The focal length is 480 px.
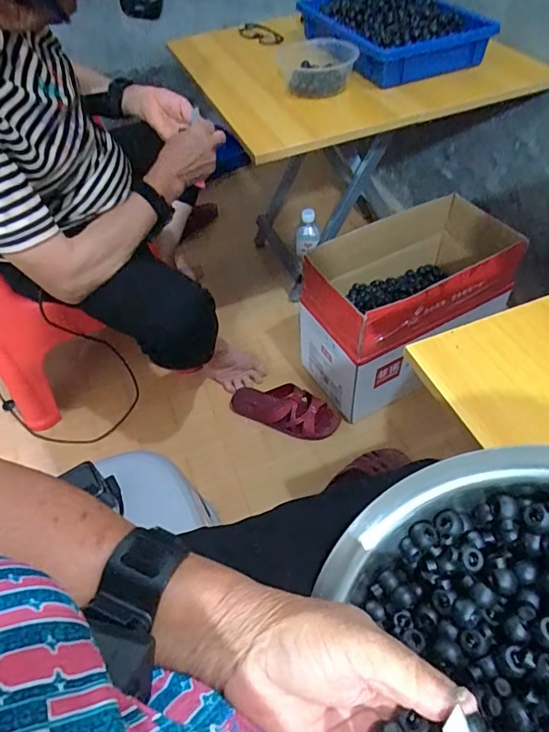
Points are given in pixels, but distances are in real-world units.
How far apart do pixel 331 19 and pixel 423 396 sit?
786 mm

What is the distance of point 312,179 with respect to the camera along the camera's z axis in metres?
1.353

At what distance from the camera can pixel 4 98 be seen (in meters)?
0.585

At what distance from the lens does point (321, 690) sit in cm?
23.3

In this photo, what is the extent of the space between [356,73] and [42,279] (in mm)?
642

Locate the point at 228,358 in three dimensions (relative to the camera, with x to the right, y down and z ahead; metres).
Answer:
(-0.101, -0.017, 1.067)

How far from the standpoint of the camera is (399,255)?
104.4 centimetres

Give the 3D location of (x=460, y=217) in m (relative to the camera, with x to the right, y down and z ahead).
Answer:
(0.392, -0.313, 1.012)

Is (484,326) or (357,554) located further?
(484,326)

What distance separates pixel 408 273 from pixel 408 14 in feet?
1.611

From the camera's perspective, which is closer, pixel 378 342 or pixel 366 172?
pixel 378 342

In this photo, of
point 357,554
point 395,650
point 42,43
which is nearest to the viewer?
point 395,650

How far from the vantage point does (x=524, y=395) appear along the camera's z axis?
0.438 metres

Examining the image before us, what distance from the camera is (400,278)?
3.543 ft

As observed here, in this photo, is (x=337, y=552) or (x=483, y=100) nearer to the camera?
(x=337, y=552)

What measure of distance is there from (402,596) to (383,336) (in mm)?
559

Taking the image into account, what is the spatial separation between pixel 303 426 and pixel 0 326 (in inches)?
23.83

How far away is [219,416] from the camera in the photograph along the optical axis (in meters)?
1.045

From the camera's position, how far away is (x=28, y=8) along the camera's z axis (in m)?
0.512

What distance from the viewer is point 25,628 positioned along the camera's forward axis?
169mm

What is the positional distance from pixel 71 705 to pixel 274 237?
52.48 inches

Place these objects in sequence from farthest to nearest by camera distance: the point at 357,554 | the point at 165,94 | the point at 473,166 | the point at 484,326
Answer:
the point at 473,166 → the point at 165,94 → the point at 484,326 → the point at 357,554

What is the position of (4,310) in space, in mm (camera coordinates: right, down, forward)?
(-479, -100, 854)
